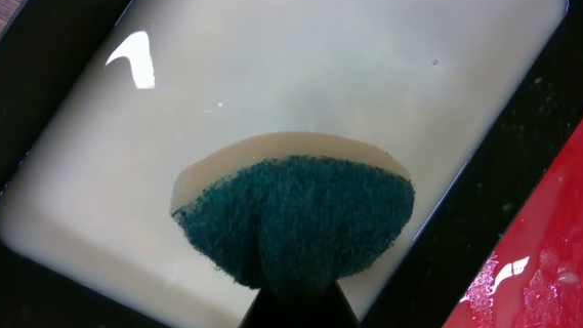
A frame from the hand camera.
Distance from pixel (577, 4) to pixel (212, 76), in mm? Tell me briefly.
From pixel (212, 76) to pixel (577, 4) it is 186 millimeters.
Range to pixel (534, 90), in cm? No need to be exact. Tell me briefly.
Along the camera's viewing axis, pixel (534, 90) is 16 centimeters out.
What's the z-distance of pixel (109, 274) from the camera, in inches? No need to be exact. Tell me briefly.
The depth of pixel (109, 274) is 6 inches.
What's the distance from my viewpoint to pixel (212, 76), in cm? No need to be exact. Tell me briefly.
The camera sees pixel (212, 76) at a depth of 15 centimeters.
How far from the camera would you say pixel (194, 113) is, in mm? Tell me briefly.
Pixel (194, 113) has a depth from the camera of 148 millimeters.
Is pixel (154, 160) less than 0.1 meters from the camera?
nope
